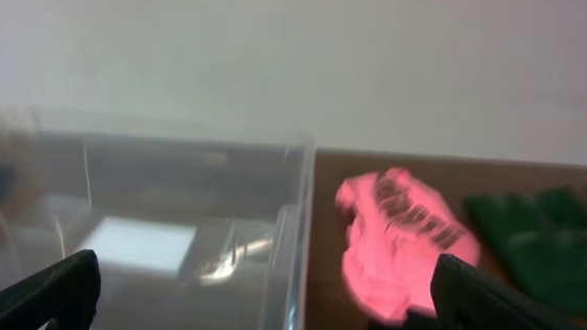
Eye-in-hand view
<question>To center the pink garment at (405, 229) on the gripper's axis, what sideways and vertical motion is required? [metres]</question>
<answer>Move 0.158 metres right and 0.163 metres down.</answer>
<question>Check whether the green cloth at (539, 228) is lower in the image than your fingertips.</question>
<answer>No.</answer>
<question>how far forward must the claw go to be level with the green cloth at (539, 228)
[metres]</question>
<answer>Looks like 0.254 metres.</answer>
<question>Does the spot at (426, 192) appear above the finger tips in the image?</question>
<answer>Yes.</answer>
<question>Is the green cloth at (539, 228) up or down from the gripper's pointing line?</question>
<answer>The gripper should go down.</answer>
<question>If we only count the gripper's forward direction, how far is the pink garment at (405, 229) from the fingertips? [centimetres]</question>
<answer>It's 24.2 centimetres.</answer>
